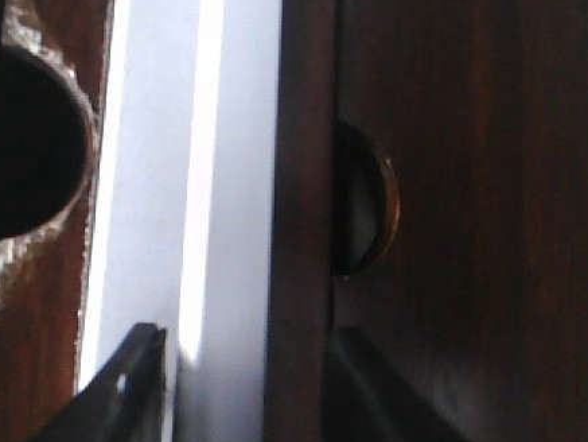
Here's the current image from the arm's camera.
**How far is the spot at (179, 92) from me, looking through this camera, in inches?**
The camera is 5.0 inches from the spot at (179, 92).

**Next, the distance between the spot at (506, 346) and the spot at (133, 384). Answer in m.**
0.123 metres or so.

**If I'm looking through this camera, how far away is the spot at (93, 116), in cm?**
Roughly 13.2 centimetres from the viewpoint.

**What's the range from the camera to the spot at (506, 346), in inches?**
I'd estimate 7.4 inches.

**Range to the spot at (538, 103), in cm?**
About 20.3 centimetres from the camera.

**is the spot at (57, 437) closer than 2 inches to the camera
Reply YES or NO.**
NO

